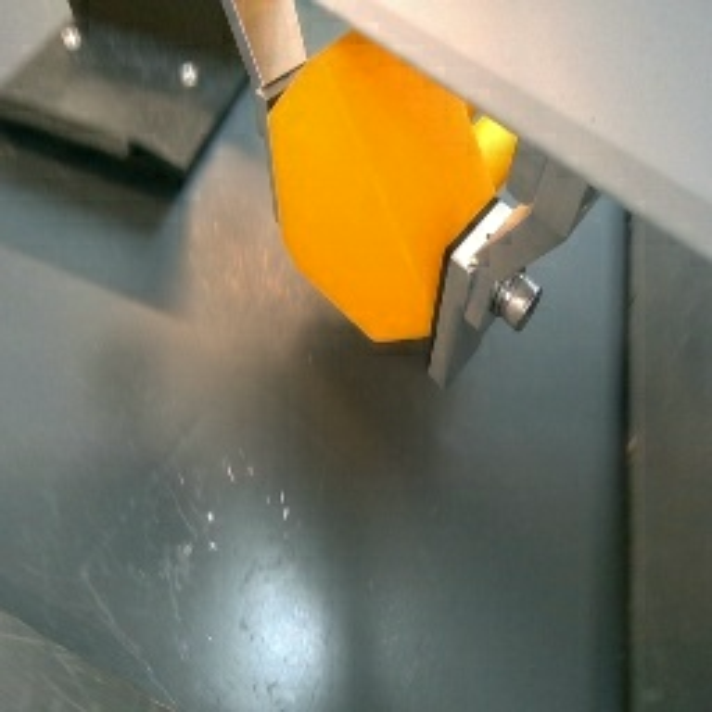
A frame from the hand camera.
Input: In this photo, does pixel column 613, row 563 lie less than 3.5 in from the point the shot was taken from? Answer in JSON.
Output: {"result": false}
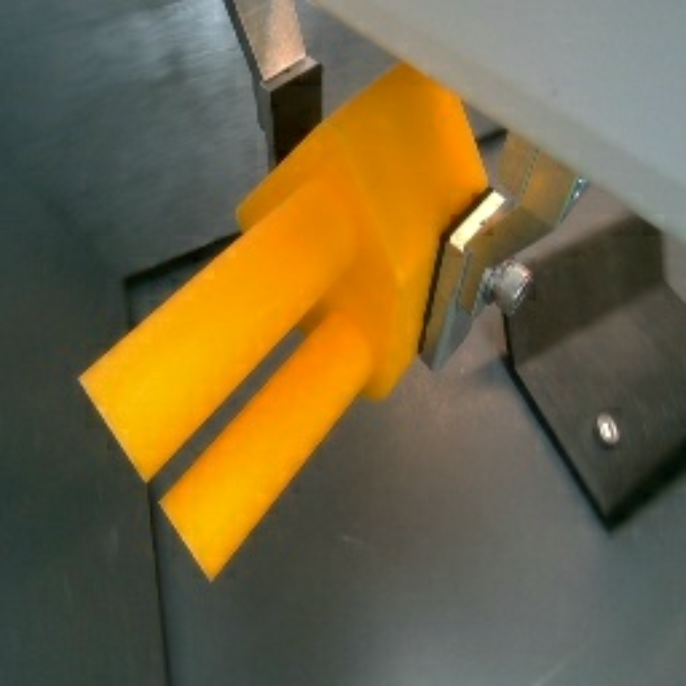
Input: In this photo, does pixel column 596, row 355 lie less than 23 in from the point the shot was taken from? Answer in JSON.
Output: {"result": true}
